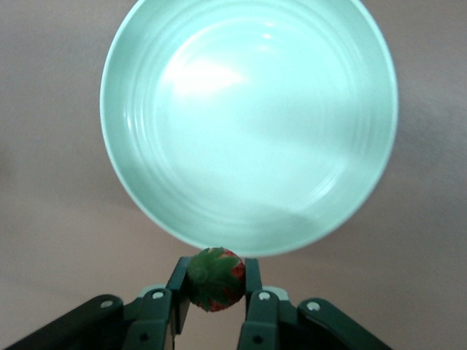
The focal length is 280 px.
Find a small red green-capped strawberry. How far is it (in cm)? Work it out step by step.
Location: (215, 278)
Endpoints: (214, 247), (218, 311)
Apparent size = √((218 − 214)² + (311 − 247)²) = 64 px
Physical size ≈ 3.0 cm
Depth = focal length × physical size / apparent size = 280 × 3.0 / 64 = 13.1 cm
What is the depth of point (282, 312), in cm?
11.3
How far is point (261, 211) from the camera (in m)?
0.22
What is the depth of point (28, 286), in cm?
29.2
